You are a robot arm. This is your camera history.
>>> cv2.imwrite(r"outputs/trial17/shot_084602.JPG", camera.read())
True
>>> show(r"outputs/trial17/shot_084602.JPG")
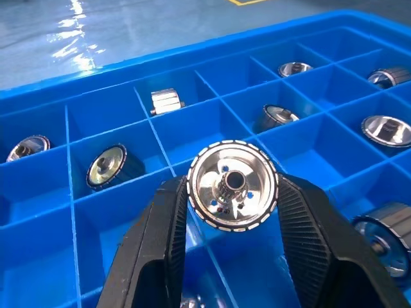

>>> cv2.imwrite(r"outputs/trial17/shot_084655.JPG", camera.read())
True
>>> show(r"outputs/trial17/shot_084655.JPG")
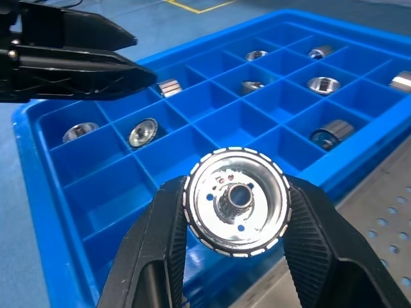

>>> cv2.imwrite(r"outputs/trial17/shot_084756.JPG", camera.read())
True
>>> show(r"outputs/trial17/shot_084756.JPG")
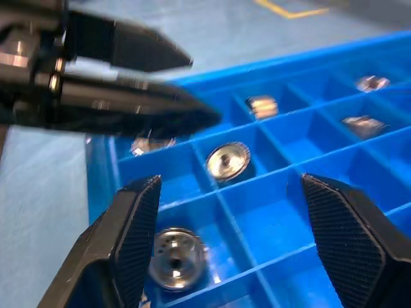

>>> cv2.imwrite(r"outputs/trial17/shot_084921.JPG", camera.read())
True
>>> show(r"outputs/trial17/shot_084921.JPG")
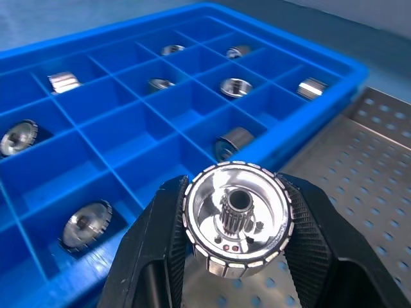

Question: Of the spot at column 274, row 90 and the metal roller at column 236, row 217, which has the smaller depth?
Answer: The metal roller at column 236, row 217.

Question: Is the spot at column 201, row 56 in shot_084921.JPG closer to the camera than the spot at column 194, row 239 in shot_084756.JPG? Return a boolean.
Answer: False

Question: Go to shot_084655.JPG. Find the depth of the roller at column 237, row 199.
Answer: Roughly 3.2 inches.

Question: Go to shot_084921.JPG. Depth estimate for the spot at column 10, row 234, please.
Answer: Roughly 5.8 inches.

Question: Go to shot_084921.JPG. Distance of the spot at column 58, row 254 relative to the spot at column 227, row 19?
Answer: Roughly 12.7 inches.

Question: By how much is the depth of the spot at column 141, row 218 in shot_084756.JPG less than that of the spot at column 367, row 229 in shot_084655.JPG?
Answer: 3.9 inches.

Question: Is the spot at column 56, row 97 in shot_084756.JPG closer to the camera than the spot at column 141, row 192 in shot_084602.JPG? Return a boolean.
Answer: True

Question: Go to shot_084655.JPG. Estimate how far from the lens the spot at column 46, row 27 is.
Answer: Roughly 6.5 inches.

